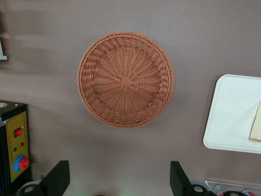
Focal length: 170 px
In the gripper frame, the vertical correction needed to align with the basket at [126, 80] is eight centimetres up.
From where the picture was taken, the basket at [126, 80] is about fifty-five centimetres away.
